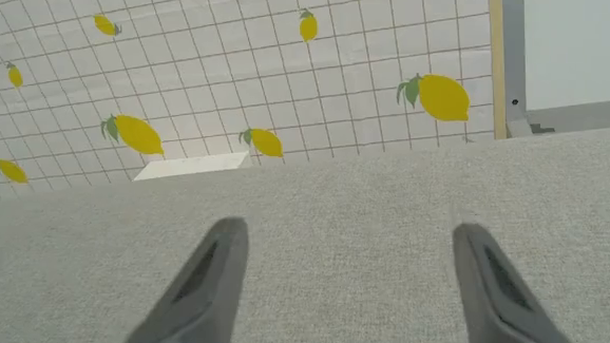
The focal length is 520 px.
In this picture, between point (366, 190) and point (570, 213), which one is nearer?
point (570, 213)

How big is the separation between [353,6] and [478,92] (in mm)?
253

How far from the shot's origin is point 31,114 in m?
1.089

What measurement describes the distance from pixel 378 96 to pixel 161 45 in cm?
39.8

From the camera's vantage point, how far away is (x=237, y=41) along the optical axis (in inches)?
35.93

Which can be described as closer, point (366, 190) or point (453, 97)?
point (366, 190)

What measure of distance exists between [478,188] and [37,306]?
0.924ft

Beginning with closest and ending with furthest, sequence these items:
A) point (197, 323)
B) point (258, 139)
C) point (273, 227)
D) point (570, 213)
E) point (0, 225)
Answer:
1. point (197, 323)
2. point (570, 213)
3. point (273, 227)
4. point (0, 225)
5. point (258, 139)

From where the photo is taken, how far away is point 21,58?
40.30 inches

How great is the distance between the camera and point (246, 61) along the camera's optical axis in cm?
92.8

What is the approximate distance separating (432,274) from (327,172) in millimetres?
155

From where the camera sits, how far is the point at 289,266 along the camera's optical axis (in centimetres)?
28.9

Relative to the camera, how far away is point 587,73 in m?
0.991

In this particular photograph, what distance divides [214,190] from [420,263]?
19.5cm

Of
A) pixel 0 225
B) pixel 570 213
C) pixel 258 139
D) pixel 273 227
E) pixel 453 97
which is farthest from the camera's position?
pixel 258 139

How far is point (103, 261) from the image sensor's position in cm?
34.5

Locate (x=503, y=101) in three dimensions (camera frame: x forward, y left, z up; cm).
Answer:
(85.0, -33.3, 11.6)

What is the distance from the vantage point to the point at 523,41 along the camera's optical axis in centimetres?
98.6

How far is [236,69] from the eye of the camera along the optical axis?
93.8 centimetres

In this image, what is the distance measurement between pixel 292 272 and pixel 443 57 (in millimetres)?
656

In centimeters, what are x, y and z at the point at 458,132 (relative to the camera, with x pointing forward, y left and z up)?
(89.4, -27.0, 6.8)

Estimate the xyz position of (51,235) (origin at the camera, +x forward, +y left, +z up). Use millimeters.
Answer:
(402, 194, -50)
